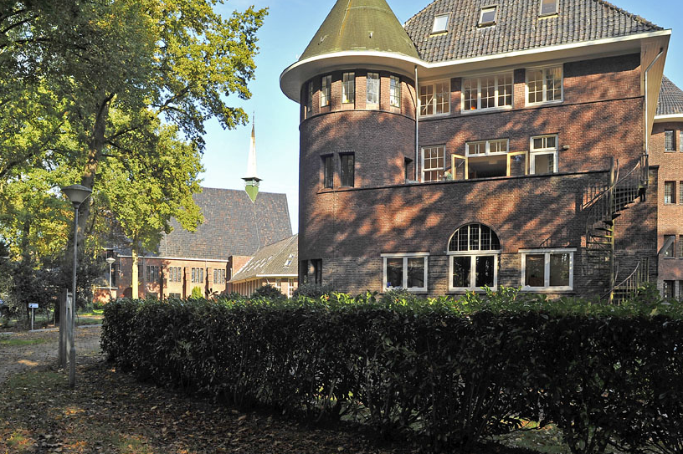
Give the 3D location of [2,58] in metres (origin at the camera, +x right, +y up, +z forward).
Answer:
(-9.48, 4.70, 18.52)

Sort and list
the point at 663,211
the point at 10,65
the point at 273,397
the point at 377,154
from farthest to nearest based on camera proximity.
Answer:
the point at 663,211, the point at 377,154, the point at 10,65, the point at 273,397

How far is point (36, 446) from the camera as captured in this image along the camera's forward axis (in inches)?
347

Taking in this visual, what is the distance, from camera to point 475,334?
7.42 m

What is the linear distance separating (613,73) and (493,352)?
2300 centimetres

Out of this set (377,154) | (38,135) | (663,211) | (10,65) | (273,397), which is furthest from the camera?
(663,211)

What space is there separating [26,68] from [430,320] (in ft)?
56.5

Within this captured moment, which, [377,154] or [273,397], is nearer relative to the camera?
[273,397]

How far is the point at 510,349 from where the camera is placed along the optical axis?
23.5 feet

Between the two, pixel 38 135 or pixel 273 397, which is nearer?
pixel 273 397

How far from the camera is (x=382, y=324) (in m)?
8.24

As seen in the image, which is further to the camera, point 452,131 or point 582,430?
point 452,131

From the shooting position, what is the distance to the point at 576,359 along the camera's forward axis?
678 centimetres

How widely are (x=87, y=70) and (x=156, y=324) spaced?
32.1 ft

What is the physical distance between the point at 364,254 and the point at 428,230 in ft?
9.43

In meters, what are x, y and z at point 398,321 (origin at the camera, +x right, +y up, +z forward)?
(0.68, -1.13, 8.09)

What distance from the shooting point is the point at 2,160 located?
111 ft

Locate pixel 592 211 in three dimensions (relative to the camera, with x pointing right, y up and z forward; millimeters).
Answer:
(8343, 535, 22666)

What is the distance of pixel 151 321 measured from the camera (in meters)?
13.6

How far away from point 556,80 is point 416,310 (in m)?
22.8

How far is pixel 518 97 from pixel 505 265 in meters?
8.20

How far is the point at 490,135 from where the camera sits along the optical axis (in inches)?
1147

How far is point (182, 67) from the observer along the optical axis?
25942 mm
